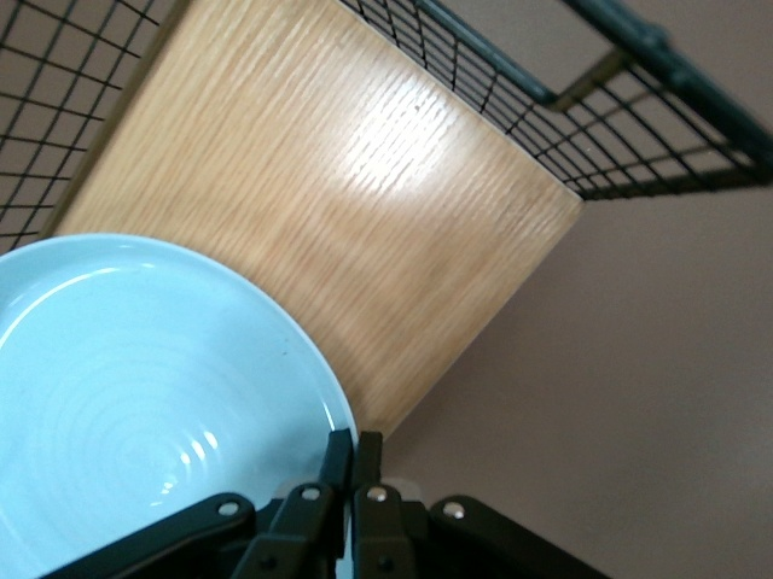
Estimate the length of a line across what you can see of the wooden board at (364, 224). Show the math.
True size ≈ 14.2 cm
Opposite edges: (144, 84), (497, 309)
Apparent size = √((497 − 144)² + (309 − 84)²) = 419 px
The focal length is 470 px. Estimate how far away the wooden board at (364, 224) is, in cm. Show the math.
Distance from the camera = focal length × true size / apparent size = 470 × 14.2 / 419 = 15.9 cm
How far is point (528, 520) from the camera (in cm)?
35.8
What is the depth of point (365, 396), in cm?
16.8
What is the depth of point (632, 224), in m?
0.31
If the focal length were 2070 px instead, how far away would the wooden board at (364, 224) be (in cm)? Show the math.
Distance from the camera = focal length × true size / apparent size = 2070 × 14.2 / 419 = 70.2 cm
